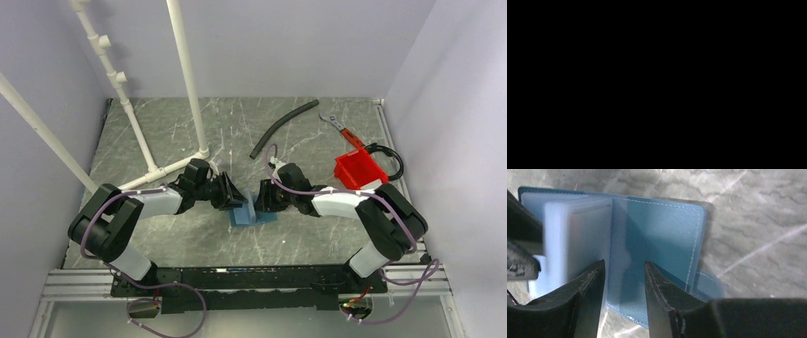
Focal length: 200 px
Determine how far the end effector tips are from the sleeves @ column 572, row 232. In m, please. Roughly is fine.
About 0.05 metres
